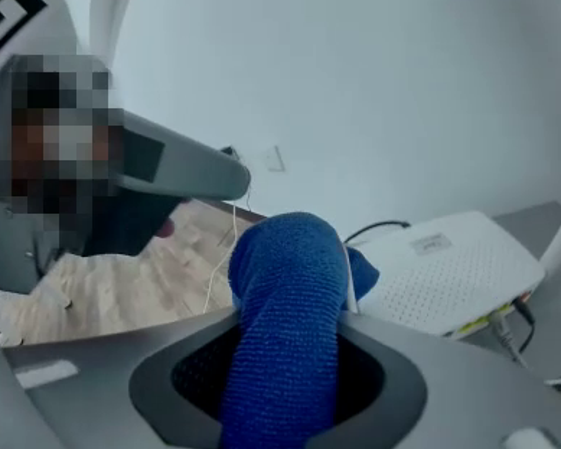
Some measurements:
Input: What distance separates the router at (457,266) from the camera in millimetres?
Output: 170 millimeters.
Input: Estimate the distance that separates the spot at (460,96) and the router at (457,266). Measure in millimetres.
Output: 301 millimeters.
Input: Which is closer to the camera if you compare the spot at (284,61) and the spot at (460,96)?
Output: The spot at (460,96).
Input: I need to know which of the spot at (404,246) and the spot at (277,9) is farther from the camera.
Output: The spot at (277,9).
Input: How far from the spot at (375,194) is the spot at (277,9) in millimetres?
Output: 509 millimeters.
